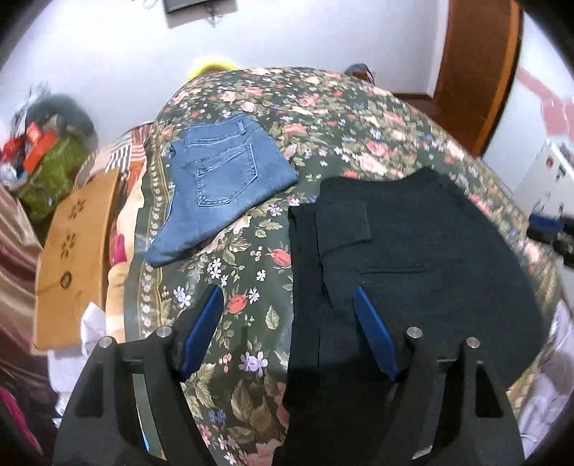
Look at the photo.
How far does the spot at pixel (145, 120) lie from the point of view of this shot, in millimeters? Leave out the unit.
1125
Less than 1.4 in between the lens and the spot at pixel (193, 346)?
No
